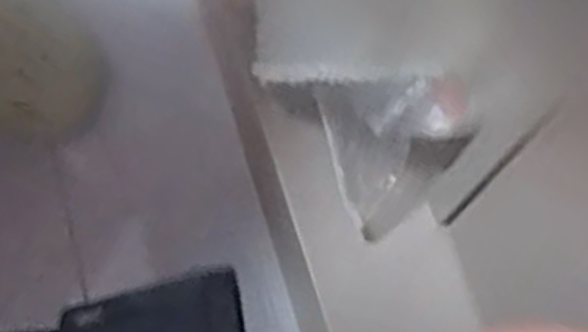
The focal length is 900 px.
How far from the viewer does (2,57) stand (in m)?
0.595

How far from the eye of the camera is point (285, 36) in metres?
0.483

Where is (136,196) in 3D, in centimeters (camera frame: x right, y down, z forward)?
(-10.5, 2.1, 59.4)

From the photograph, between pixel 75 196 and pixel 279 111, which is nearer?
pixel 279 111

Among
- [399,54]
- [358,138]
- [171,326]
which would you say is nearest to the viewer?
[171,326]

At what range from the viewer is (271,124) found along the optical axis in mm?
538

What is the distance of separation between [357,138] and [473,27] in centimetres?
9.4

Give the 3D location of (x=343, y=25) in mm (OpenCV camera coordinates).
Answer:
(25, -72, 464)

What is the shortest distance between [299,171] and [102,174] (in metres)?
0.144

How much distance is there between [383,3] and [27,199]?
288mm

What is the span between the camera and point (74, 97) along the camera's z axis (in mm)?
594

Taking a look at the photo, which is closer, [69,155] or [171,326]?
[171,326]

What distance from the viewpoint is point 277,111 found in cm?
54.0

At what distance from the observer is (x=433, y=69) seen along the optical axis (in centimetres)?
43.8

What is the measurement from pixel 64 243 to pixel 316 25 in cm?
24.0

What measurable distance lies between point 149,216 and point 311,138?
12.7 cm

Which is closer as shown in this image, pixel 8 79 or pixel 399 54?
pixel 399 54

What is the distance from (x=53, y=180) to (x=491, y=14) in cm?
31.7

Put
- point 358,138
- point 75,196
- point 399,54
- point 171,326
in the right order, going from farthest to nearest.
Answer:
1. point 75,196
2. point 358,138
3. point 399,54
4. point 171,326

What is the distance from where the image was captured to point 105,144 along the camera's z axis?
0.599 meters

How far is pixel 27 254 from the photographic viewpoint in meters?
0.591

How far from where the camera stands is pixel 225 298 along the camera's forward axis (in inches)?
13.02

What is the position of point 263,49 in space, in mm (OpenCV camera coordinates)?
(-17, -64, 492)
